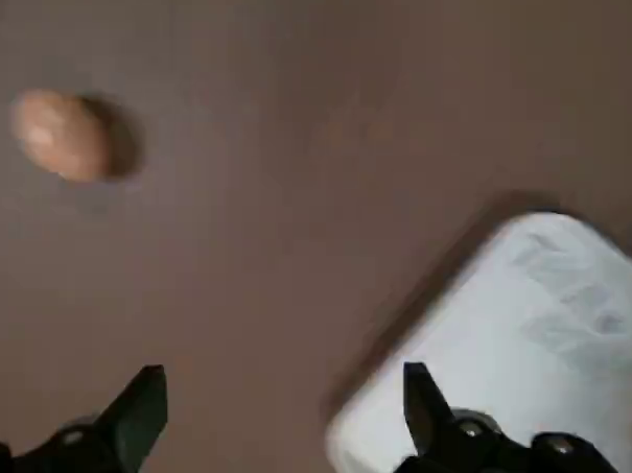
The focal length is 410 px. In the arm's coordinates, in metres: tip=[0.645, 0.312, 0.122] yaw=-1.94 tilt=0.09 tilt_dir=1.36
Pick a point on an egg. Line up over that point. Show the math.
Egg: at (61, 133)
Going straight down, the gripper lands at: (314, 283)
Gap right in the image: about -0.143 m
Gap up in the image: about 0.099 m
Image right, in the arm's axes = (cos(yaw), sin(yaw)) = (cos(-1.94), sin(-1.94)) = (-0.361, -0.933)
Image up, in the arm's axes = (-sin(yaw), cos(yaw)) = (0.933, -0.361)
Move = gap right * image right + gap up * image up = -0.143 * (-0.361, -0.933) + 0.099 * (0.933, -0.361) = (0.144, 0.098) m
Goal = tip + move = (0.645, 0.312) + (0.144, 0.098) = (0.789, 0.410) m
Length of the move = sqrt(0.144^2 + 0.098^2) = 0.174 m
Already lined up (within 0.02 m)? 0.174 >= 0.02, so no
